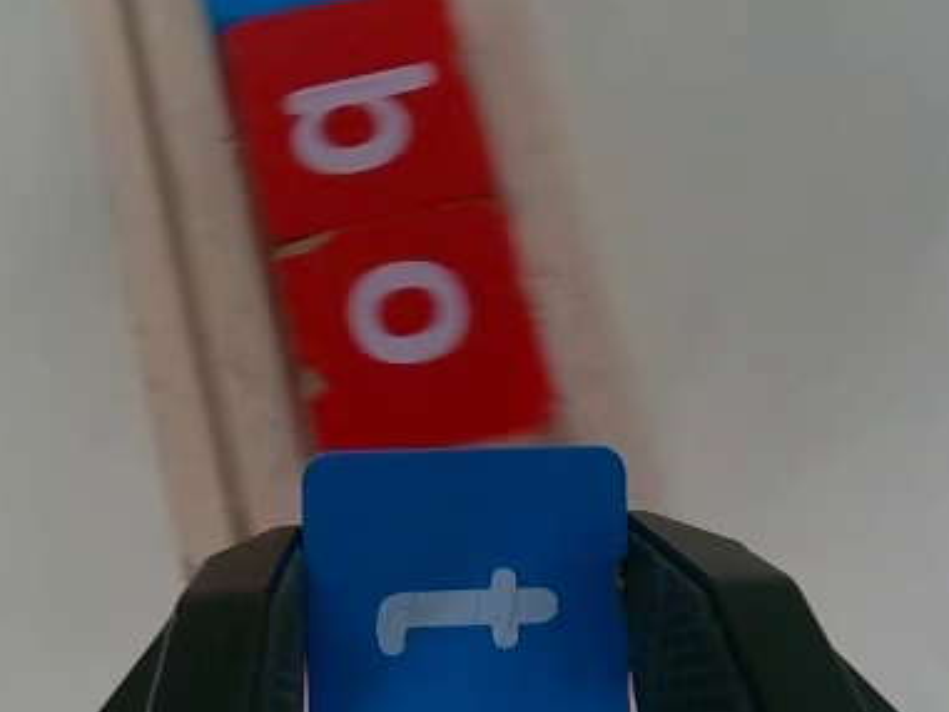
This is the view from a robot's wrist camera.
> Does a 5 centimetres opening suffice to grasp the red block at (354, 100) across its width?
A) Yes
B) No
A) Yes
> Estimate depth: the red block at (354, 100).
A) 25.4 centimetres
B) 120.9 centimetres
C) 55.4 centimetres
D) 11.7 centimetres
D) 11.7 centimetres
